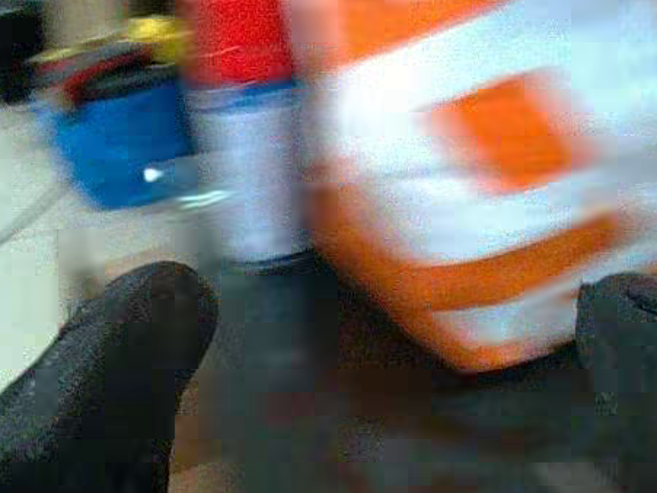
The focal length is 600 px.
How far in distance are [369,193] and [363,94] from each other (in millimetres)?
53

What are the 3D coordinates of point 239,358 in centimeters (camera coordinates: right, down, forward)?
(-5.8, 7.3, 38.9)

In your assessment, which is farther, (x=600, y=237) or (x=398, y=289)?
(x=398, y=289)

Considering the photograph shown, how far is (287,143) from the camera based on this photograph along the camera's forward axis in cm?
38.1

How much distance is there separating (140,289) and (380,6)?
0.20 meters

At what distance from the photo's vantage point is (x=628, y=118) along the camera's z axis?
10.07 inches

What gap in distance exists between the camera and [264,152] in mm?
381

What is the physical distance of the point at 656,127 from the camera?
0.860ft

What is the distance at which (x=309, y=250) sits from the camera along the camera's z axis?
0.45 m

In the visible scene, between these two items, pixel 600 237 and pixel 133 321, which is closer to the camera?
pixel 133 321

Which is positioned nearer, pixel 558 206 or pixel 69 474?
pixel 69 474

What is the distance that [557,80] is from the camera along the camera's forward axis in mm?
241

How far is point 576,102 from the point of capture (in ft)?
0.81

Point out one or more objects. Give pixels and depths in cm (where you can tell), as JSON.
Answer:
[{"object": "red-capped white bottle", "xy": [236, 123], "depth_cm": 36.6}, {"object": "blue container", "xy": [112, 143]}]

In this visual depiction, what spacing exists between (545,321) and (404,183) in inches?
4.74

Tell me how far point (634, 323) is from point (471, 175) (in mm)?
192

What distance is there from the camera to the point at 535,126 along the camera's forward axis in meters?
0.25

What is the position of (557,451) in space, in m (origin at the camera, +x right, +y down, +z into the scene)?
(0.121, 0.108, 0.310)
